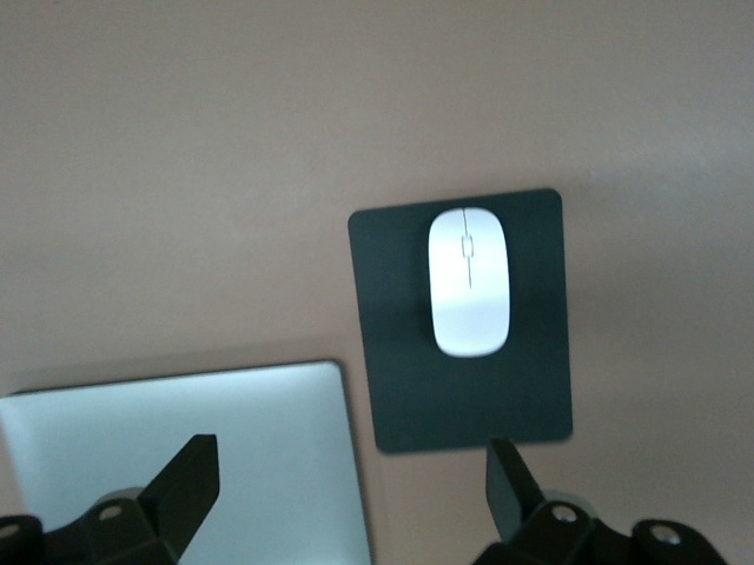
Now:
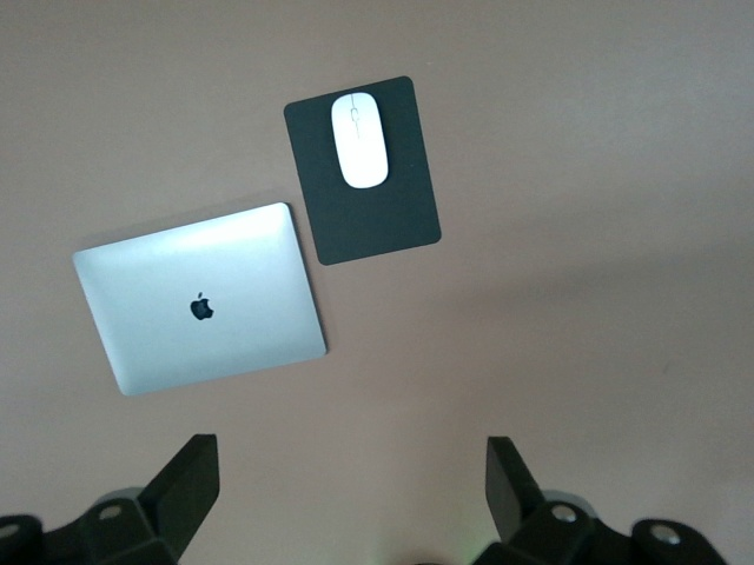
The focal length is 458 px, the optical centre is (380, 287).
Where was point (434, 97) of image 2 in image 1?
[593, 226]
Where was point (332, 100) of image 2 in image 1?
[431, 215]
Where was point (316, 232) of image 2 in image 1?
[377, 408]
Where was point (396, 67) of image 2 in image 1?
[538, 173]
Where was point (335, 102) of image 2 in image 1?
[435, 220]
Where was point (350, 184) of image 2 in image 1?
[444, 347]
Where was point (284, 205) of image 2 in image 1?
[333, 365]
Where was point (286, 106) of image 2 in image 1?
[353, 215]
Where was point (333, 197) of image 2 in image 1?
[414, 360]
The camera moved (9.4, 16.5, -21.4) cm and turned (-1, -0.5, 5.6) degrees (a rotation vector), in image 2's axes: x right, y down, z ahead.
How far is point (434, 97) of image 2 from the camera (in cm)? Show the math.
In image 1: (593, 226)
Lens distortion: small
With the camera's turn undone = (593, 226) rotated by (1, 0.5, -5.6) degrees = (591, 197)
Parallax in x = 591 - 434 = 157 px
Pixels from centre = 591 - 380 = 211 px
Depth = (focal length * move right - pixels from centre * move ahead) / parallax = (458 * 9.4 - 211 * (-21.4)) / 157 = (4305.2 - (-4515.4)) / 157 = 8820.6 / 157 = 56.2 cm
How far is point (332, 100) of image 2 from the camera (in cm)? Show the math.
In image 1: (431, 215)
Lens distortion: small
With the camera's turn undone = (431, 215) rotated by (1, 0.5, -5.6) degrees = (428, 202)
Parallax in y = 202 - 100 = 102 px
Pixels from centre = 202 - 287 = -85 px
Depth = (focal length * move down - pixels from centre * move ahead) / parallax = (458 * 16.5 - (-85) * (-21.4)) / 102 = (7557 - 1819) / 102 = 5738 / 102 = 56.3 cm
